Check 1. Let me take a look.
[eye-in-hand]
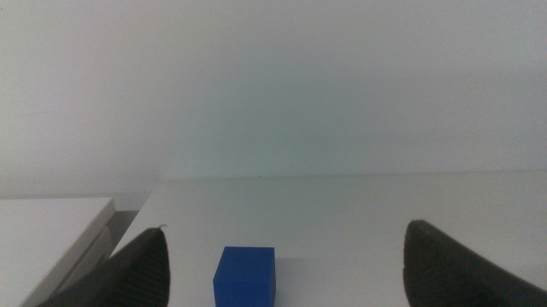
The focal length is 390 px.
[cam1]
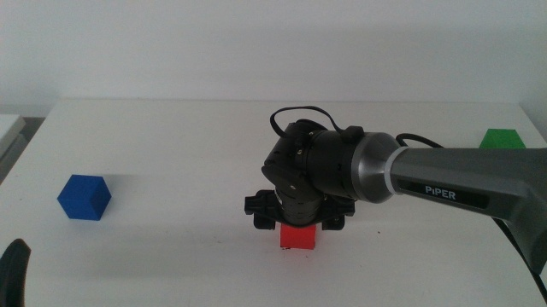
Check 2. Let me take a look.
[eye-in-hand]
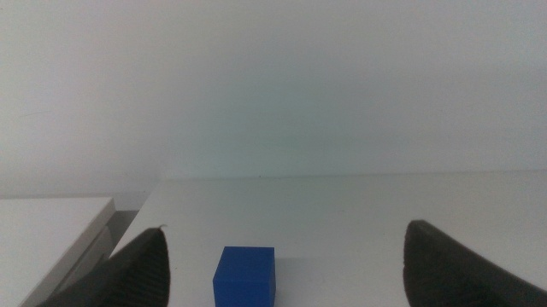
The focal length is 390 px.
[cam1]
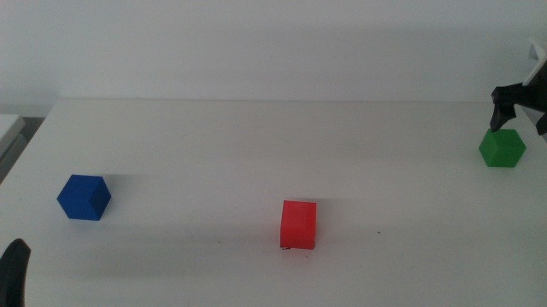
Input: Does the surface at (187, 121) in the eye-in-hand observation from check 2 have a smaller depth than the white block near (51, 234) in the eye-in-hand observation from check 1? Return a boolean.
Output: False
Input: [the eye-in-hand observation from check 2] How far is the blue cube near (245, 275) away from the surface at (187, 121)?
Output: Around 335 millimetres
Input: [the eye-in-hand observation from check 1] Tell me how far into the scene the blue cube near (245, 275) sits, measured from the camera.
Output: Around 336 millimetres
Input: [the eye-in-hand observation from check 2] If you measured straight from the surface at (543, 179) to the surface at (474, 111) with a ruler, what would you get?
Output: Around 152 millimetres
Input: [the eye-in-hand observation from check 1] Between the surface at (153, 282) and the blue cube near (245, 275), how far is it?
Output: Around 241 millimetres
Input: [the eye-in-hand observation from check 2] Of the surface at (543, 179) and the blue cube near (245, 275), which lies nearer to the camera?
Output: The blue cube near (245, 275)
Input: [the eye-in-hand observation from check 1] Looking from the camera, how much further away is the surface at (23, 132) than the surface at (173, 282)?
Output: Around 209 millimetres
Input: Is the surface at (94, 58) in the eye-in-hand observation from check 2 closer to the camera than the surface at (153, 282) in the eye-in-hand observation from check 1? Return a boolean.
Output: False
